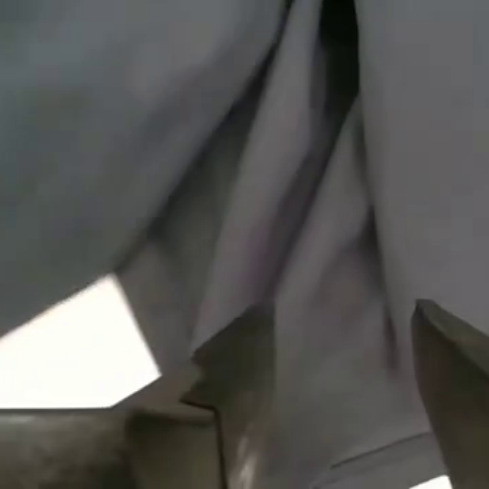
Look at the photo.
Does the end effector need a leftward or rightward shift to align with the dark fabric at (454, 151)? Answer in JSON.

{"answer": "right"}

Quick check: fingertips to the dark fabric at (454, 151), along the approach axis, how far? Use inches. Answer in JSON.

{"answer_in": 2.1}

